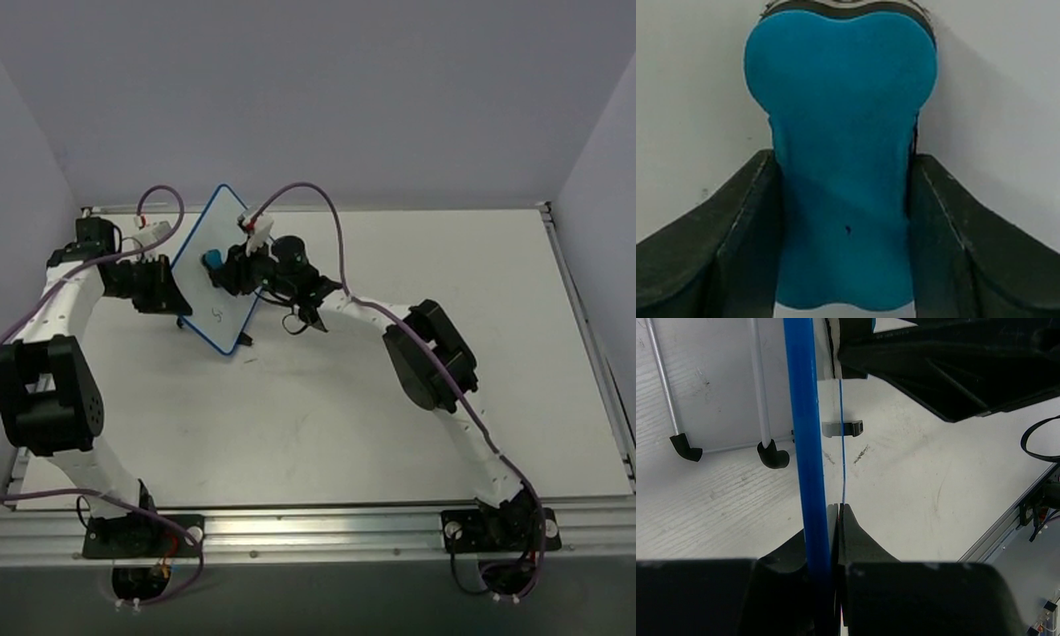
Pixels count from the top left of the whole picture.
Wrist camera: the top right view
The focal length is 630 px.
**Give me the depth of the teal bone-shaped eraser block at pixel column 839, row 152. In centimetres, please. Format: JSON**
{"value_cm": 13.2}

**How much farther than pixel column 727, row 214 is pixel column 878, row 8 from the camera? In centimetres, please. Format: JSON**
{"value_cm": 2.2}

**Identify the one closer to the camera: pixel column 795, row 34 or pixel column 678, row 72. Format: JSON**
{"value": "pixel column 795, row 34"}

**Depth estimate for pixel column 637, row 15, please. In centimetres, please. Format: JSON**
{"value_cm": 14.4}

